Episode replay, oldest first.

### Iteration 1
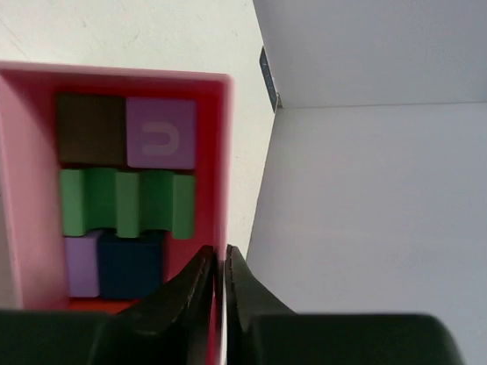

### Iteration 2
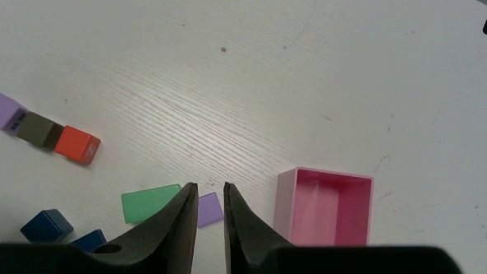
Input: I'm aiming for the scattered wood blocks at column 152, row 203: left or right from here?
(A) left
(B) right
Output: (A) left
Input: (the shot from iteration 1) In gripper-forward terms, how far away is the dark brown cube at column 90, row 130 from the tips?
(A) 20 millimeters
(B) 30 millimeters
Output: (B) 30 millimeters
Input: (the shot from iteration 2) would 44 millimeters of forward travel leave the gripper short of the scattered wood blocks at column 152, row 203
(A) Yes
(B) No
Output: (A) Yes
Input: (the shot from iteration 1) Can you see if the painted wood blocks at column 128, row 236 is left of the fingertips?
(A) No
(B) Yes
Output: (B) Yes
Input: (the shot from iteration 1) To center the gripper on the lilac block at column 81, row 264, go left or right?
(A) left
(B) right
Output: (A) left
